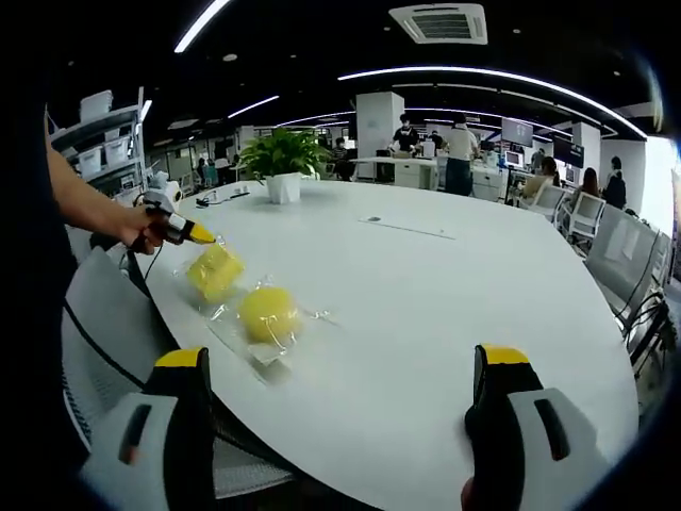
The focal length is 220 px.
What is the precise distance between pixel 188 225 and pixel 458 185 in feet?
9.212

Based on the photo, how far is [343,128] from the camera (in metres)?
5.606

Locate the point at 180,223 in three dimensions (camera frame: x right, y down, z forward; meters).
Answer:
(-0.292, -0.052, 0.325)

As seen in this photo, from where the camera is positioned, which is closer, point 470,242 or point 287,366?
point 287,366

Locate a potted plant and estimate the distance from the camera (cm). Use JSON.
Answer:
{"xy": [283, 170], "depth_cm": 84.4}

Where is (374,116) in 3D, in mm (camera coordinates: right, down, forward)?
(813, -3458, 4948)

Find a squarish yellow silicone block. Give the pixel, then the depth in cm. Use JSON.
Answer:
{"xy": [213, 272], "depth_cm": 34.6}

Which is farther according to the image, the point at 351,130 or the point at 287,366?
the point at 351,130

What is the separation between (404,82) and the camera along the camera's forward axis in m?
3.982

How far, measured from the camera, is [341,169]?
476.5 cm

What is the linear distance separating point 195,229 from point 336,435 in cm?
38.5

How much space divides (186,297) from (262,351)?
236 millimetres

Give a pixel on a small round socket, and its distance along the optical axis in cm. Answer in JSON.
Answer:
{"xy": [372, 220], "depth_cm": 66.4}

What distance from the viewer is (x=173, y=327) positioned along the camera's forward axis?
279 mm

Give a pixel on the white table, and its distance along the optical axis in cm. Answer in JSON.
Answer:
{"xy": [426, 298], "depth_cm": 33.5}

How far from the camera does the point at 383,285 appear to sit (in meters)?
0.374

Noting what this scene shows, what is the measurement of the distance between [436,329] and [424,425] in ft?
0.461

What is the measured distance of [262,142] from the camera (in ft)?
2.594

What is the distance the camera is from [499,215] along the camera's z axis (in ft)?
2.326

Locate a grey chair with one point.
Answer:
(101, 319)

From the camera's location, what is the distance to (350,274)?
1.355ft

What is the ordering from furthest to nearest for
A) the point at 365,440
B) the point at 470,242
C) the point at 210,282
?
the point at 470,242 > the point at 210,282 > the point at 365,440

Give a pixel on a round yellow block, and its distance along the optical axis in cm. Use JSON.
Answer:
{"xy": [269, 312], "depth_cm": 26.4}
